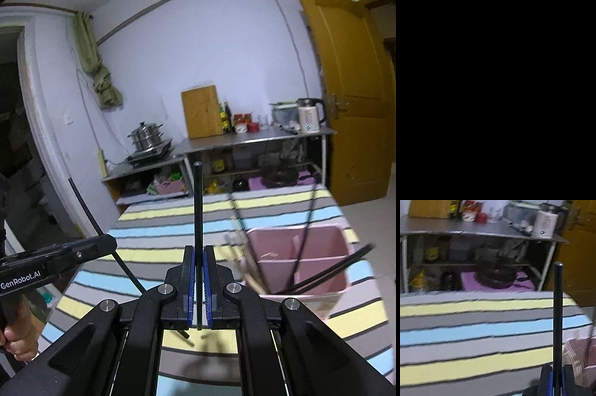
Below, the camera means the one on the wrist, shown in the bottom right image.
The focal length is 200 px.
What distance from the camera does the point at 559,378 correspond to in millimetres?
104

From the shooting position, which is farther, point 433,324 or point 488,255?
point 488,255

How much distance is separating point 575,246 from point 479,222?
2.646 ft

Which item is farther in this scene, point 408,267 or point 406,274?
point 408,267

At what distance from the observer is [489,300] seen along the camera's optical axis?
610mm

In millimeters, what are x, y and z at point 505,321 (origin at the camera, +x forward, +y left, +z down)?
(539, -21, 63)

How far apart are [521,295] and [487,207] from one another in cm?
113.9

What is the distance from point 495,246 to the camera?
1656mm

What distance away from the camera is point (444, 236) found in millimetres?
1453

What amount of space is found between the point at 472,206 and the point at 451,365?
4.421 feet

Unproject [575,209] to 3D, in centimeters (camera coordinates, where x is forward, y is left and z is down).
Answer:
(135.1, -54.6, -69.8)

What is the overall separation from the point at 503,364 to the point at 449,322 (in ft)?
0.60

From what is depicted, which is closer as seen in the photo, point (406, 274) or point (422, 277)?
point (406, 274)

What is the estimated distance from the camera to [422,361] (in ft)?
1.28

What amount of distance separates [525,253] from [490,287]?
1.821 feet

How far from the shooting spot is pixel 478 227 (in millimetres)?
1297

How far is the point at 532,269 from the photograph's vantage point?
1679mm

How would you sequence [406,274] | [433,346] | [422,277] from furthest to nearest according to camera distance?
[422,277] > [406,274] > [433,346]

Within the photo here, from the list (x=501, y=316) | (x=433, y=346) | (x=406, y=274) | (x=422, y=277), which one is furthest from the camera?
(x=422, y=277)

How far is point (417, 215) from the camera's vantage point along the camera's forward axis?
1.35 m

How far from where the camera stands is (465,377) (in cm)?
37.4

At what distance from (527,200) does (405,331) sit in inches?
59.80

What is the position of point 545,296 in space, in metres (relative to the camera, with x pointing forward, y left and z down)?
(0.687, -0.166, -0.006)
